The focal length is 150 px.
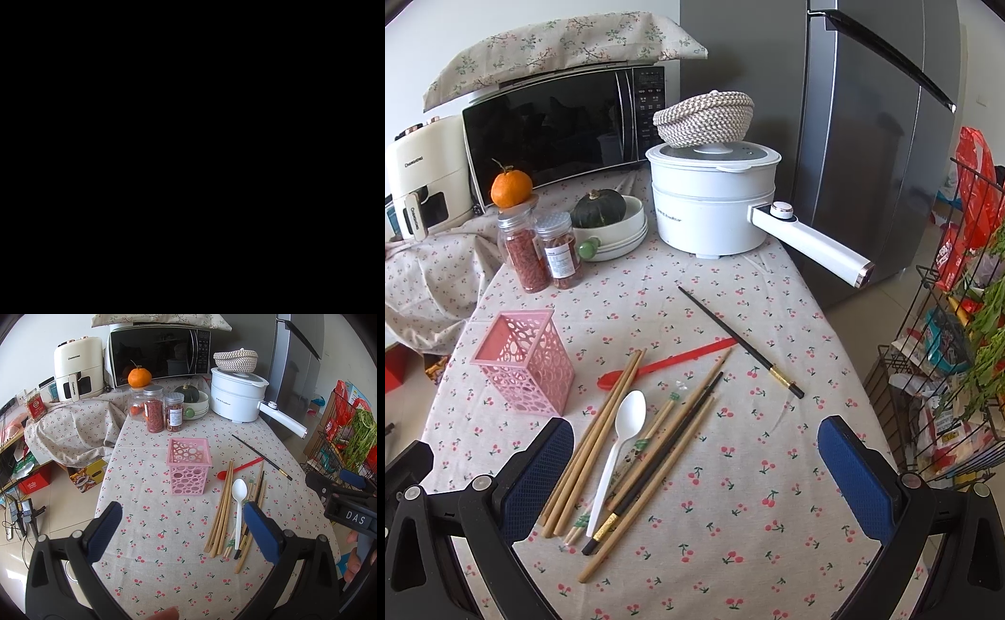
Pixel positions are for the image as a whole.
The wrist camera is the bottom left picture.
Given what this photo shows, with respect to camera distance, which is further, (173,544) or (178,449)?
(178,449)

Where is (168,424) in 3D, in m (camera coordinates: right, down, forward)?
(-0.043, -0.120, 0.452)

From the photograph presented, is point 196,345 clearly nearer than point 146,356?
No

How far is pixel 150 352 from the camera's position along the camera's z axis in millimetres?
443

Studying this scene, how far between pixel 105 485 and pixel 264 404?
564mm

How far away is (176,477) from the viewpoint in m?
0.264

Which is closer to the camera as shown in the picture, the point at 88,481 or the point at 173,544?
the point at 173,544

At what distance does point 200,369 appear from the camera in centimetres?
59.3

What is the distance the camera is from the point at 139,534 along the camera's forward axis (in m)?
0.241

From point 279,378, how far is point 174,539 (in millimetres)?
714

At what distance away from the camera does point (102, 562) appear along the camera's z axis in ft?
0.620

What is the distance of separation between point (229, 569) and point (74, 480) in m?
0.706

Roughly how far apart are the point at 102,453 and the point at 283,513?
2.380 feet

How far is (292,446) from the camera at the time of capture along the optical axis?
92.9 centimetres

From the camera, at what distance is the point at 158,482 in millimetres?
329

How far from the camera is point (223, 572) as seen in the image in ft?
0.622

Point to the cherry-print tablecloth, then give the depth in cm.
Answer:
(151, 526), 25.5 cm

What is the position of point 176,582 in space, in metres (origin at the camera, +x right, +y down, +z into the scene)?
(-0.010, 0.200, 0.179)
